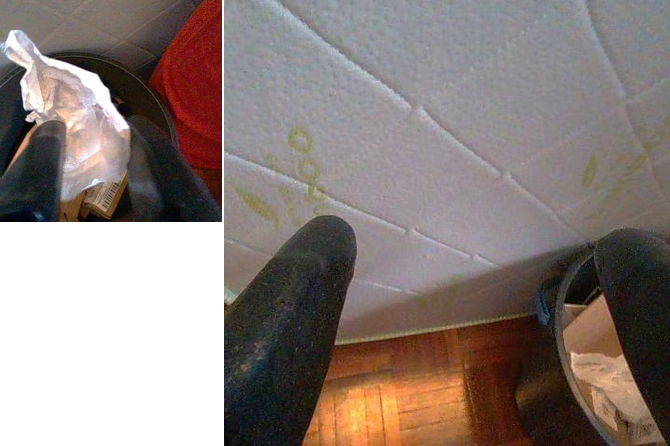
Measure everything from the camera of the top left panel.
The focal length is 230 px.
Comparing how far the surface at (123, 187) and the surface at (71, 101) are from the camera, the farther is the surface at (123, 187).
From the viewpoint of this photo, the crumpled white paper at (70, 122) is 113 millimeters away.
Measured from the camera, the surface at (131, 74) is 333 millimeters away.
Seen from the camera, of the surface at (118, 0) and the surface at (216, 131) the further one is the surface at (216, 131).
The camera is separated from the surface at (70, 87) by 109 millimeters.
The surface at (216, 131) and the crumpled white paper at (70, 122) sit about 263 millimeters from each other.
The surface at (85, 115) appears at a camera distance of 111 millimeters.
